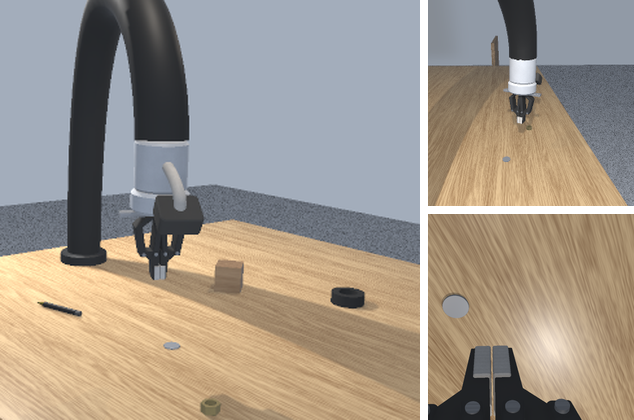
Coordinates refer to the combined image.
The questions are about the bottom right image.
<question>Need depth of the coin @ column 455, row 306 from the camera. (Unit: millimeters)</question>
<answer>218</answer>
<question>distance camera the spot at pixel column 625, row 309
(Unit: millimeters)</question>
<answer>244</answer>
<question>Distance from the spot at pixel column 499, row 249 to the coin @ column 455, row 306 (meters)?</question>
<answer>0.060</answer>
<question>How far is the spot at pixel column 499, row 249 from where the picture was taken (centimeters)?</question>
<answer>19.9</answer>
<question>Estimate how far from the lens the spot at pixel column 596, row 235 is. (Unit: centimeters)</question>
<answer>20.3</answer>
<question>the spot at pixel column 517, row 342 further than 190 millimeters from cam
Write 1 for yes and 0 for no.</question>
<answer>1</answer>
